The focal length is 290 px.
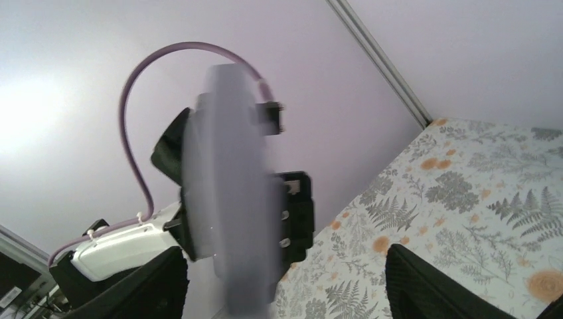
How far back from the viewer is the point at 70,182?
2.340 feet

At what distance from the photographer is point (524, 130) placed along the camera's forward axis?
1.866 ft

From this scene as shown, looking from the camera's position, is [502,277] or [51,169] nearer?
[502,277]

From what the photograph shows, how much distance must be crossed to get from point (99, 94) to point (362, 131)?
0.698 m

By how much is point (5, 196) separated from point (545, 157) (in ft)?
3.808

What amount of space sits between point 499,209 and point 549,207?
0.065 meters

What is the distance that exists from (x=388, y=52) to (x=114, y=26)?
0.682 meters

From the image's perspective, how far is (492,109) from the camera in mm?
616

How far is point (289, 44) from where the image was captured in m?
0.742

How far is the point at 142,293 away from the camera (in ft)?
0.214

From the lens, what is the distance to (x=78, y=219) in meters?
0.739

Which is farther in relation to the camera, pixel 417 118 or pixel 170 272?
pixel 417 118

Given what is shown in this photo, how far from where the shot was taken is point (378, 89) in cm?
81.8

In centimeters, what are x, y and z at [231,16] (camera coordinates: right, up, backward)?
(-12.7, 35.7, -69.9)

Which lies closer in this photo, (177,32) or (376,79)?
(177,32)

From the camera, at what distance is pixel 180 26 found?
681 millimetres

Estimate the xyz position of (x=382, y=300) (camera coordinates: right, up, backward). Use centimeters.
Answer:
(2.9, -4.0, -8.2)

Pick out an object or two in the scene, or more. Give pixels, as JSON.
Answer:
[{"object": "phone", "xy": [233, 200]}]
